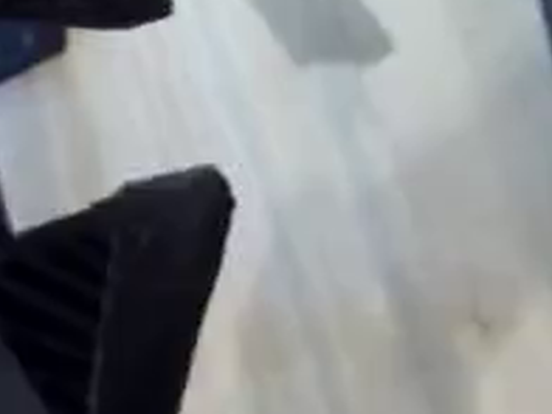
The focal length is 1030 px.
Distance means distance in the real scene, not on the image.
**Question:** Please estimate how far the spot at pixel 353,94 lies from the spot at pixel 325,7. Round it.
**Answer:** 4cm

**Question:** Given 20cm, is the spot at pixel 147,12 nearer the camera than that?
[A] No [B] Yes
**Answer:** [A]

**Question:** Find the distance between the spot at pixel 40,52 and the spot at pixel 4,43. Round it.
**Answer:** 2cm

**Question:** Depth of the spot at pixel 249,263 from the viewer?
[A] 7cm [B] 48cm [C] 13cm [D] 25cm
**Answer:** [B]

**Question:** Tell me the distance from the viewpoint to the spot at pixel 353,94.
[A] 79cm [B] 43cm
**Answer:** [B]

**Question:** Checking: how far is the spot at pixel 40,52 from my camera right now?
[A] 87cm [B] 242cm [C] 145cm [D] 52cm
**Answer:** [D]

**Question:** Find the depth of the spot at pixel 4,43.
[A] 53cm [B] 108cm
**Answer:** [A]

